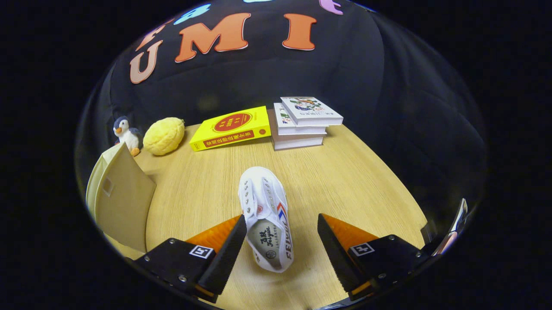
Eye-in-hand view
<question>Is the spot at pixel (392, 180) nearer the camera than the spot at pixel (385, 93), or is it the reverse? Return JSON.</question>
<answer>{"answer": "spot at pixel (392, 180)"}</answer>
<question>which one is more distant the spot at pixel (286, 144) or the pale wooden counter @ (345, 181)
Return JSON.</question>
<answer>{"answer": "spot at pixel (286, 144)"}</answer>
<question>I need to know: is the spot at pixel (323, 154) over 200 mm from the camera? Return JSON.</question>
<answer>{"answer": true}</answer>
<question>Which is nearer in depth, the spot at pixel (230, 240) or the spot at pixel (370, 115)? Return JSON.</question>
<answer>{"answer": "spot at pixel (230, 240)"}</answer>
<question>Guess how far the spot at pixel (286, 128) is from the lens. (in millimetres) Return JSON.</question>
<answer>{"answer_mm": 394}</answer>
<question>Measure how far the pale wooden counter @ (345, 181) and the spot at pixel (230, 240) are from each other. (in millimetres) Return JSON.</question>
<answer>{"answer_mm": 295}</answer>
<question>Next, the distance between the spot at pixel (370, 115) and the spot at pixel (392, 180). (in millimetres) Return JSON.</question>
<answer>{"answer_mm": 468}</answer>
